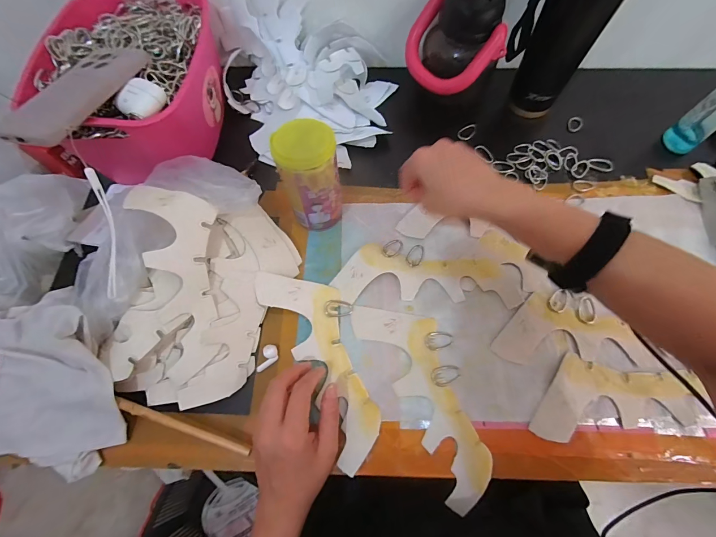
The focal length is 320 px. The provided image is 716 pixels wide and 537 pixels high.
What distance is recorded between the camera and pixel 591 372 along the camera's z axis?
35.1 centimetres

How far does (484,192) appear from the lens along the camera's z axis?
295mm

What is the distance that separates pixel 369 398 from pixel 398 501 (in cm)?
11.1

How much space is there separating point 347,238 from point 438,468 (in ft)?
0.913

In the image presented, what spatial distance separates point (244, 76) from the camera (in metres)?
0.533

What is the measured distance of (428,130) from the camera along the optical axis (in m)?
0.585

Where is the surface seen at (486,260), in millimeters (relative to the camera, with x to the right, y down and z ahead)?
(159, -10, 399)

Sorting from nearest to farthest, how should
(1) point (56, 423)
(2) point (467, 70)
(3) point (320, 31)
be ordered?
(1) point (56, 423) → (2) point (467, 70) → (3) point (320, 31)

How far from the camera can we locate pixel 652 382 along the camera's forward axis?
0.350 meters

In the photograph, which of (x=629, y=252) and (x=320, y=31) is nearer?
(x=629, y=252)

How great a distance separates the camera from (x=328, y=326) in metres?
0.381

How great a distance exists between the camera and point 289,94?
49.1 cm

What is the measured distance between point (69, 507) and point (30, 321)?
1057mm

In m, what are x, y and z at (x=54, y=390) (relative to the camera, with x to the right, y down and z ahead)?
(-0.304, 0.123, 0.325)

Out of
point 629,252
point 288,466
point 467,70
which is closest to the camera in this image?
point 629,252

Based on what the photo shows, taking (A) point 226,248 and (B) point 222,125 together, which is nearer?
(A) point 226,248

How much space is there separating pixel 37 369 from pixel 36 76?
0.347 metres

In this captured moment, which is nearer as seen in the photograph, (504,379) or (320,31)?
(504,379)

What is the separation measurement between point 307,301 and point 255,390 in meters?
0.114

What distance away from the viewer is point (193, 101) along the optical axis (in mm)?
401

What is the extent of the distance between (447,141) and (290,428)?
0.315m

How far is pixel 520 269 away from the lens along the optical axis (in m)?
0.402

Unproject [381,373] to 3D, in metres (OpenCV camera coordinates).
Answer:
(0.026, 0.117, 0.361)
